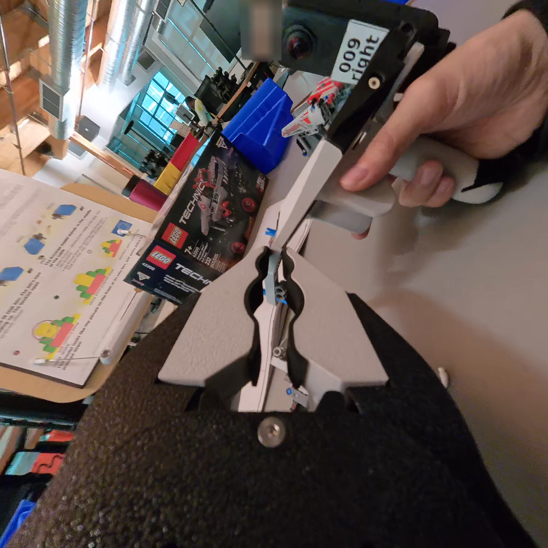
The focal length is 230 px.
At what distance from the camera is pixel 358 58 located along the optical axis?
17.2cm

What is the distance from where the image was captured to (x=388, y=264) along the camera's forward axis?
203 millimetres

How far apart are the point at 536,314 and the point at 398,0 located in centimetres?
63.3

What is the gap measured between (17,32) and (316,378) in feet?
20.140

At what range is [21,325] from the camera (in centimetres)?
33.7

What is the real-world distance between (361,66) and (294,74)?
2.942 feet

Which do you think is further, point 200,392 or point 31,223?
point 31,223

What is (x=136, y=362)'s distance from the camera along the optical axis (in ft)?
0.225

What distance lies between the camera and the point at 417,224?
0.202 m

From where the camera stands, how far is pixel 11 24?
332.2cm

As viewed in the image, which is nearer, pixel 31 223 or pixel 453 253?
pixel 453 253

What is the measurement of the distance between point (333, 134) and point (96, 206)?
0.474 meters

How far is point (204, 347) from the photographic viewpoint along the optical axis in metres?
0.073

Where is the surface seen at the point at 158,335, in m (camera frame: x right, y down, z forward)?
(-0.039, 0.021, 0.077)

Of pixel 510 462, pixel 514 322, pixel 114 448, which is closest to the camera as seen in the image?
pixel 114 448

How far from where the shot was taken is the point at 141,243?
42.4cm

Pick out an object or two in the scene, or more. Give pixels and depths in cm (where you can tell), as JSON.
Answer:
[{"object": "set box", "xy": [204, 225], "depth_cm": 37.0}, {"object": "small dark connector", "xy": [280, 292]}, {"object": "grey beam", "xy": [272, 275]}]

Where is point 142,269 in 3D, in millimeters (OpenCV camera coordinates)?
(-191, -6, 334)
